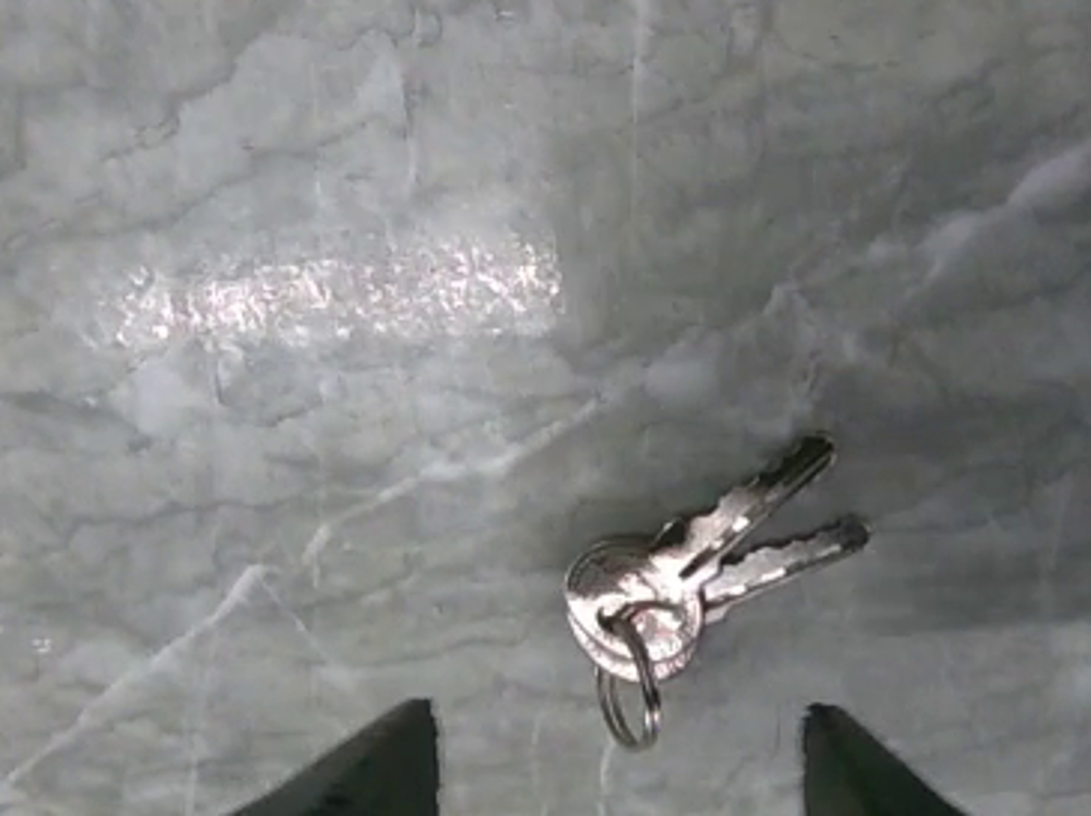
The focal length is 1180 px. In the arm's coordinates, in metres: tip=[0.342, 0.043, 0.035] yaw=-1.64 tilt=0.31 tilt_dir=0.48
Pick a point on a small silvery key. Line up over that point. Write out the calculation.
Small silvery key: pixel (647, 596)
Spot straight below the gripper: (647, 625)
Gap right in the picture ≈ 0.000 m
Gap up in the picture ≈ 0.005 m
Picture right, in the arm's axes = (cos(yaw), sin(yaw)) = (cos(-1.64), sin(-1.64)) = (-0.069, -0.998)
Picture up, in the arm's axes = (-sin(yaw), cos(yaw)) = (0.998, -0.069)
Move = gap right · picture right + gap up · picture up = 0.000 · (-0.069, -0.998) + 0.005 · (0.998, -0.069) = (0.005, 0.000) m
Goal = tip + move = (0.342, 0.043) + (0.005, 0.000) = (0.347, 0.043) m
Distance to move = √(0.005² + 0.000²) = 0.005 m
Lined up before the move (within 0.02 m)? 0.005 < 0.02, so yes
